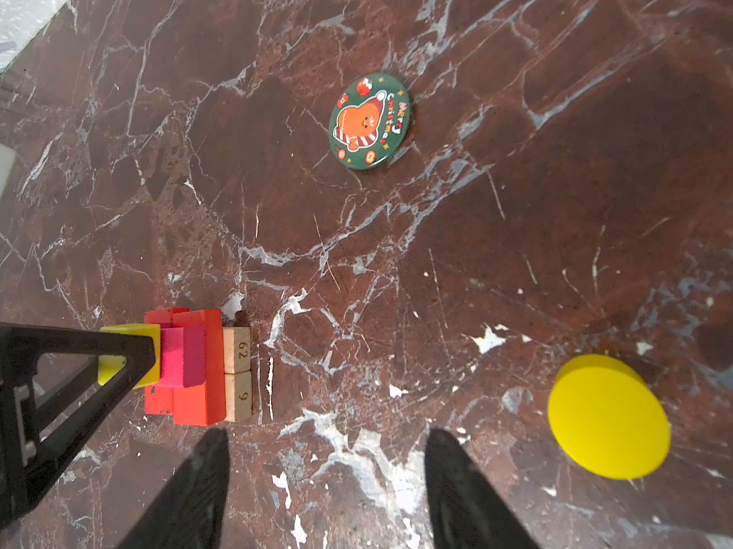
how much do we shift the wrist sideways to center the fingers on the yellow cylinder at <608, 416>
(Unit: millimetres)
Right 89 millimetres
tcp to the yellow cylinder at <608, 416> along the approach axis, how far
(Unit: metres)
Approx. 0.017 metres
